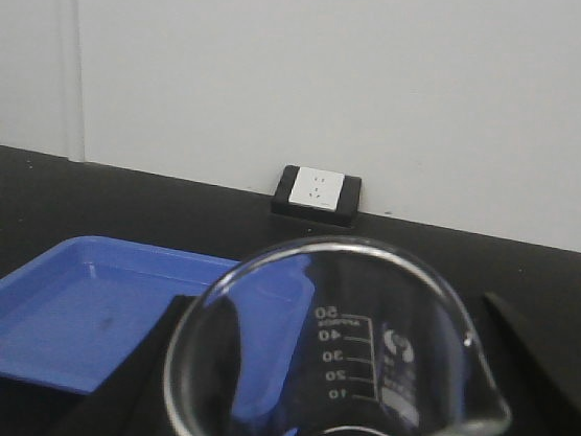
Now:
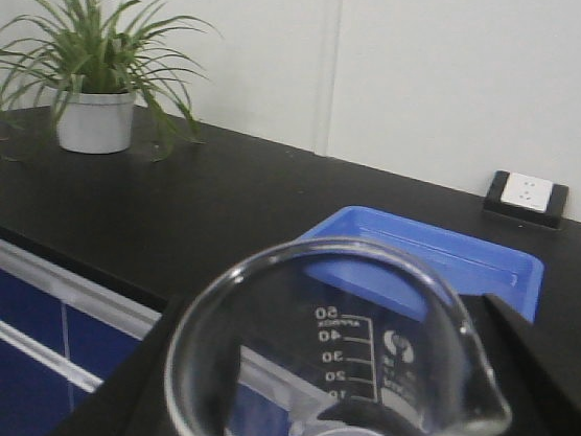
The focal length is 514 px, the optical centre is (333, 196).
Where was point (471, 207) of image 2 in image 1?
[257, 212]
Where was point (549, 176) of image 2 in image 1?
[339, 168]
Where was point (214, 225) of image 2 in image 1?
out of view
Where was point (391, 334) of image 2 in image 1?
moved
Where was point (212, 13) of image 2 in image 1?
out of view
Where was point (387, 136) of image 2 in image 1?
[156, 133]
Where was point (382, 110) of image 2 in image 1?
[146, 101]
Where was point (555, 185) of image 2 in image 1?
[346, 177]
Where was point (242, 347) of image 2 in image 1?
moved
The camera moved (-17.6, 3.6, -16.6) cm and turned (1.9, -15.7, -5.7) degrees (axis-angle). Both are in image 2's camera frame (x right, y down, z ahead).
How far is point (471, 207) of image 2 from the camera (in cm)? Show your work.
Same point in image 1: (257, 212)
Lens distortion: small
Corrected for the turn = (257, 212) rotated by (-1.9, 15.7, 5.7) degrees = (396, 229)
Disparity in x = 396 - 471 = -75 px
Pixels from centre = 396 - 333 = 63 px
Depth = (focal length × move right - pixels from centre × move ahead) / disparity = (514 × (-17.6) - 63 × (-16.6)) / (-75) = (-9046.4 - (-1045.8)) / (-75) = -8000.6 / (-75) = 106.7 cm
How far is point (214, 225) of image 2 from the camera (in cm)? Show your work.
Same point in image 1: out of view, so can't triangulate
Depth ≈ 84.0 cm
